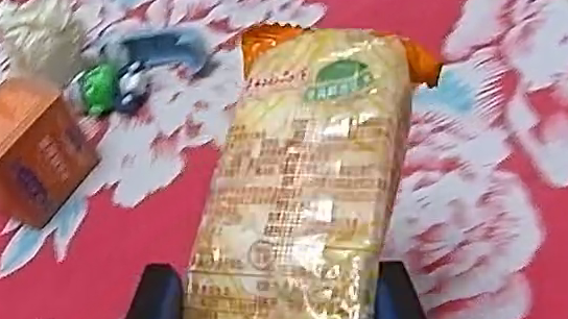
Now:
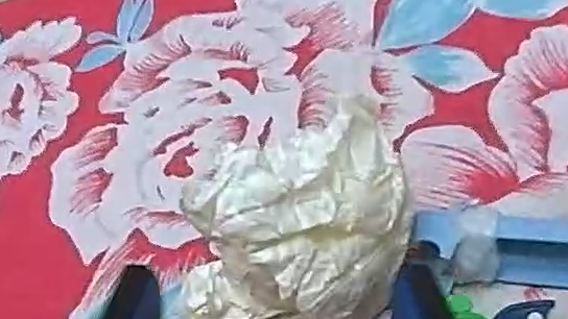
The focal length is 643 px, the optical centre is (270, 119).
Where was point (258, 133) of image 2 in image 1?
hidden
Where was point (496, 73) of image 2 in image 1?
out of view
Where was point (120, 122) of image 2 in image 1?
out of view
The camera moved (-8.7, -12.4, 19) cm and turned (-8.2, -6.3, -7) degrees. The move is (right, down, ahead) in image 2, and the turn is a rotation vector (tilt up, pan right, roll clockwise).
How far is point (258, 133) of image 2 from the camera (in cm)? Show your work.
In image 1: hidden, so can't triangulate
Depth by eye ≈ 20.8 cm
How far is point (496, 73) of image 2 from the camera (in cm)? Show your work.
In image 1: out of view, so can't triangulate
Depth by eye ≈ 19.5 cm
